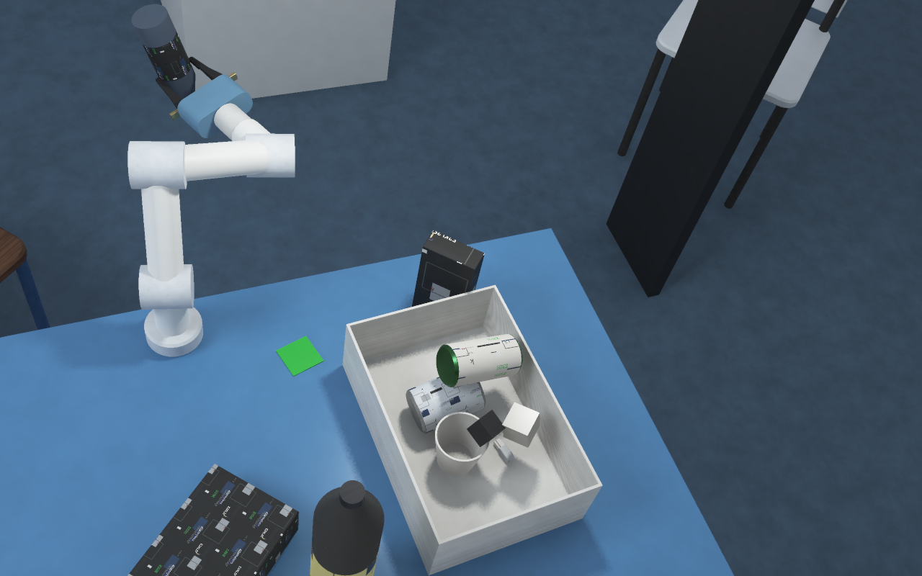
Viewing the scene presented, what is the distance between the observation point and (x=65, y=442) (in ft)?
4.729

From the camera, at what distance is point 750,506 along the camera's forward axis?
7.979 ft

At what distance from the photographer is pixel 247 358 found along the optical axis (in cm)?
157.4

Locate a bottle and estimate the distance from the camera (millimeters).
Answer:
[164, 48], 1587 millimeters

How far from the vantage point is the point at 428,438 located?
1531 mm

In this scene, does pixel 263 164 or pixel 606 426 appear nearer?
pixel 263 164

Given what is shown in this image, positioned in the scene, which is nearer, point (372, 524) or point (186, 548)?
point (372, 524)

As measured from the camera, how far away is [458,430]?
150.7cm

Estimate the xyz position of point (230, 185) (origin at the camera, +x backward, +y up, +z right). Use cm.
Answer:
(-281.0, 30.1, -67.6)

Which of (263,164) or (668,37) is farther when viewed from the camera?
(668,37)

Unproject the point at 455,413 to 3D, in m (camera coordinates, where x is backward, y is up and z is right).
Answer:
(-1.477, -0.194, -0.008)

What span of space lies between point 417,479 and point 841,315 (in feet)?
6.028

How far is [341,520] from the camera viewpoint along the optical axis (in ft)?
3.759

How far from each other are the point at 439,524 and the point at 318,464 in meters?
0.207

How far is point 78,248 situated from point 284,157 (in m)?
1.347

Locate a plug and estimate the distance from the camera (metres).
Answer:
(503, 451), 1.523 metres

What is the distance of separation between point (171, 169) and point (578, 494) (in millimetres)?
744

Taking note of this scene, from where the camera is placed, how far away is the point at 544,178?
3.014 meters

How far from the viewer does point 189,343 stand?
1539 mm
